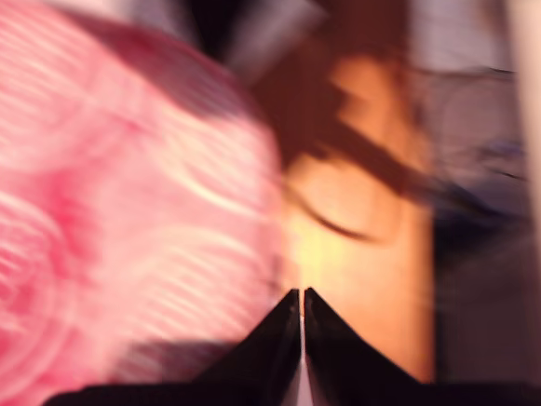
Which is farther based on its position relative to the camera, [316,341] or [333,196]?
[333,196]

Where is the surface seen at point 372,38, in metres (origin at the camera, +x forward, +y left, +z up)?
(0.229, -0.056, 0.089)

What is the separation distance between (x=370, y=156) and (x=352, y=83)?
1.64 inches

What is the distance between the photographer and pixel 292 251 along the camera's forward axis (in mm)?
200

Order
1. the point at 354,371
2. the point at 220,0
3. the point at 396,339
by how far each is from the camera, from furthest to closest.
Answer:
the point at 396,339, the point at 220,0, the point at 354,371

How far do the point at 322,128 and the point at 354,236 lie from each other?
0.190ft

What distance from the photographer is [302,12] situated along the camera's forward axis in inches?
9.15

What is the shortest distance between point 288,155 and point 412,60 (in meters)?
0.087

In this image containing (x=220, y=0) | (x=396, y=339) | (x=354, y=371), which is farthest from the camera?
(x=396, y=339)

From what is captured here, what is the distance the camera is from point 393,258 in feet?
0.657

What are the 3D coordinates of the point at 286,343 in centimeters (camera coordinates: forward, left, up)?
(9.8, -0.4, -3.3)

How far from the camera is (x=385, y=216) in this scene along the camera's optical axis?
0.205 m

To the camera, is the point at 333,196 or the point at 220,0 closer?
the point at 220,0

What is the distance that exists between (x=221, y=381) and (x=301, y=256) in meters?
0.122

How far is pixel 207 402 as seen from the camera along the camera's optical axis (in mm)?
55

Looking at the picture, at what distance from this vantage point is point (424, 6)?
0.767 ft

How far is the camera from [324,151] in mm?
213

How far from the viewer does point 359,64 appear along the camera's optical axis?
0.740 ft

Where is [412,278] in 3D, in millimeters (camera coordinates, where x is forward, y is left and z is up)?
(199, -68, -36)

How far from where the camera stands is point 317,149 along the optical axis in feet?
0.700

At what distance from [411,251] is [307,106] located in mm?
90

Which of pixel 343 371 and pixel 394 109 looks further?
pixel 394 109
